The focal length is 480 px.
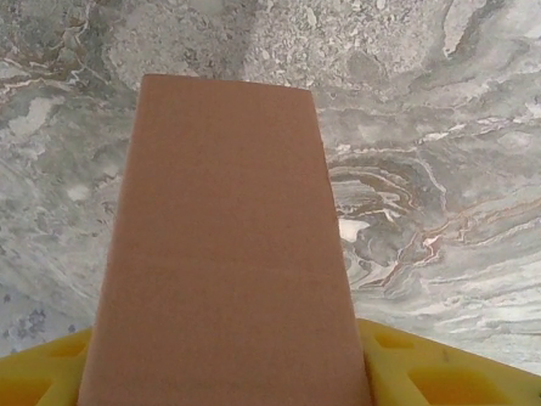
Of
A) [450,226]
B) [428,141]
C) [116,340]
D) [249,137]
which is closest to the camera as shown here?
[116,340]

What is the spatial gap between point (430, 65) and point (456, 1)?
21mm

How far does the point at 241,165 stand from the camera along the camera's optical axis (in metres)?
0.09

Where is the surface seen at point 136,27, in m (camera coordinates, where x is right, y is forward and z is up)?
(-0.048, 0.164, 0.063)

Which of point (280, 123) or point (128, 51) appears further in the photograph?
point (128, 51)

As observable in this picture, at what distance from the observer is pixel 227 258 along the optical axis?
8.1 centimetres

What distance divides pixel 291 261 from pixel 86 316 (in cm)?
62.7

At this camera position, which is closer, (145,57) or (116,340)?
(116,340)

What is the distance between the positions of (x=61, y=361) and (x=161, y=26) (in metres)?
0.12

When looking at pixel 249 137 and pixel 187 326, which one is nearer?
pixel 187 326

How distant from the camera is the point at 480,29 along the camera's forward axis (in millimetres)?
126

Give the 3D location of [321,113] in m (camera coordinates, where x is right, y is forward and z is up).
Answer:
(0.018, 0.171, 0.032)

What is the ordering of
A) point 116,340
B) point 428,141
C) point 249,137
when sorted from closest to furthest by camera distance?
point 116,340
point 249,137
point 428,141

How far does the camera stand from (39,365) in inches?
2.88

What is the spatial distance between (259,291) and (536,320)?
0.693 feet

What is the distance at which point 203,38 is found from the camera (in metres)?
0.16

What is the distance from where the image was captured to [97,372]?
0.219 feet

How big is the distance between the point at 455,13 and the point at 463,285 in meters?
0.15

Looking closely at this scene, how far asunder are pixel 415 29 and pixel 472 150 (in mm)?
51

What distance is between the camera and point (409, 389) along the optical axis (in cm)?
6.9

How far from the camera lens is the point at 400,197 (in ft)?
0.65

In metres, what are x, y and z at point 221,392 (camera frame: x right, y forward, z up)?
(-0.007, 0.070, -0.027)

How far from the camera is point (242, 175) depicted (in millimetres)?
90
